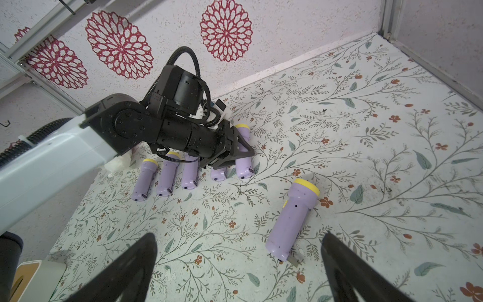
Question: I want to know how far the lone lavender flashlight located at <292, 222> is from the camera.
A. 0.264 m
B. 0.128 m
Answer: A

